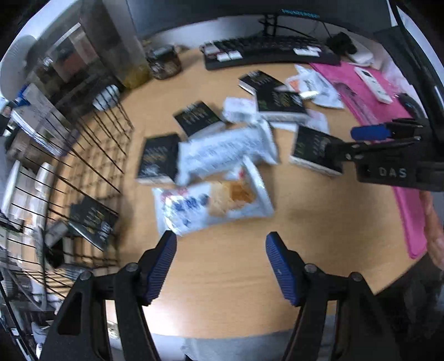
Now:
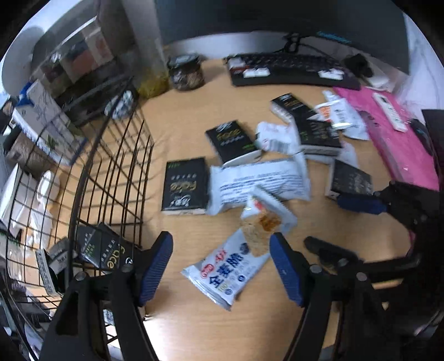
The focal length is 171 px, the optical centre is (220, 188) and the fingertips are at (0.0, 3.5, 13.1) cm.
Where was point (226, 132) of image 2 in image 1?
[193, 110]
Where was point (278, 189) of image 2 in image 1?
[238, 154]
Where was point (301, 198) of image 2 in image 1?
[263, 162]
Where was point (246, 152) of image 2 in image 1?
[208, 125]
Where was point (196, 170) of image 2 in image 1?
[165, 144]
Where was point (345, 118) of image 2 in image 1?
[312, 87]
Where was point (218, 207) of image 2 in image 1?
[185, 175]
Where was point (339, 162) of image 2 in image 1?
[305, 128]
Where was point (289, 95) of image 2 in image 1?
[257, 71]
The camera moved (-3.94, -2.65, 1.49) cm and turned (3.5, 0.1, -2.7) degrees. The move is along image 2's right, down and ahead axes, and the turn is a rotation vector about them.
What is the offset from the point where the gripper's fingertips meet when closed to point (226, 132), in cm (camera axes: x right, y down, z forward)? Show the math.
Match in image 1: (193, 110)
Lens distortion: too large to triangulate
Estimated depth ≈ 20.2 cm
Right of the camera ≈ 0.8 cm
Down from the camera ≈ -6.9 cm
Offset = (right, down, depth) - fingertips = (0.8, -6.9, 20.2) - (0.0, 3.5, 13.1) = (0.8, -10.4, 7.1) cm
Is that point where the fingertips would close? no
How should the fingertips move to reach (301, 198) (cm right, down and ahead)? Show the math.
Match in image 1: (263, 162)
Lens distortion: too large to triangulate
Estimated depth ≈ 16.5 cm
Right of the camera ≈ 8.6 cm
Down from the camera ≈ 1.0 cm
Offset = (right, down, depth) - fingertips = (8.6, 1.0, 16.5) - (0.0, 3.5, 13.1) = (8.6, -2.5, 3.4) cm
Is that point where the fingertips would close? no
